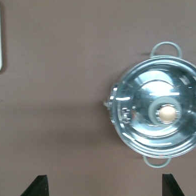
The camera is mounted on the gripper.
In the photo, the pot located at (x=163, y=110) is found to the right of the gripper.
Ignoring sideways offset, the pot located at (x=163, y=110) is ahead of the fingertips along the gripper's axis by 9.5 inches.
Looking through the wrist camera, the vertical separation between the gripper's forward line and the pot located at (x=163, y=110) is 1.0 inches up.
